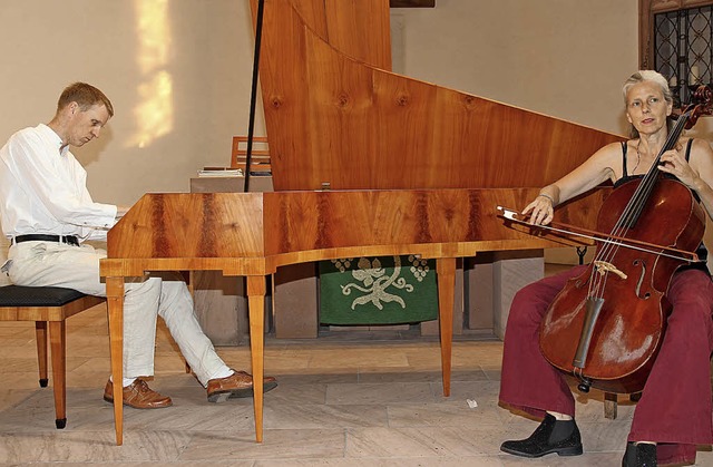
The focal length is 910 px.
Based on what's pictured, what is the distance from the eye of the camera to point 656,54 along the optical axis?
6.65m

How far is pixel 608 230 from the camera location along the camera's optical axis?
2492mm

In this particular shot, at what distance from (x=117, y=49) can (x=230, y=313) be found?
2659 mm

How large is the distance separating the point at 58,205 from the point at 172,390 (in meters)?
0.90

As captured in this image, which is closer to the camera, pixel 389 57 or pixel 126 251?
pixel 126 251

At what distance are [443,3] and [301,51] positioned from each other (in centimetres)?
530

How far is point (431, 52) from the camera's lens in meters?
7.97

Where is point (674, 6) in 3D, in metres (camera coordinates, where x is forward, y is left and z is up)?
(6.43, -2.25, 1.61)

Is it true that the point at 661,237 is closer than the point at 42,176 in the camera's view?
Yes

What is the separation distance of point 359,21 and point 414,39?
493 cm

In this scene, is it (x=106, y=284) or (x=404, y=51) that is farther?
(x=404, y=51)

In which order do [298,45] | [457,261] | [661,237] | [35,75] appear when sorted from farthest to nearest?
[35,75]
[457,261]
[298,45]
[661,237]

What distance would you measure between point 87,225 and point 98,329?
1989mm

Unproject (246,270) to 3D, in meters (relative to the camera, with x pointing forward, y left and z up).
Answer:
(2.60, 0.31, -0.10)

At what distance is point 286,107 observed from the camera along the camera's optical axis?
300cm

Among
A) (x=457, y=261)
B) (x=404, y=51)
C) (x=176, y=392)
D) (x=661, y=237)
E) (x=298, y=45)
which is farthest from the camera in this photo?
(x=404, y=51)

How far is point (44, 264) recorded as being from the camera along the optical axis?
3.00 meters

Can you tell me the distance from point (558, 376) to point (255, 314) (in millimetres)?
888

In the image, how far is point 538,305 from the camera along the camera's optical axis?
2.59 meters

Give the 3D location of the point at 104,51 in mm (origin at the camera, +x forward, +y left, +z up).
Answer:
(6133, 1701, 1224)

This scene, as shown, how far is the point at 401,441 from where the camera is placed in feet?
8.95

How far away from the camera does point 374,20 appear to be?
318 cm

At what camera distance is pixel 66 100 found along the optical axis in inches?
122
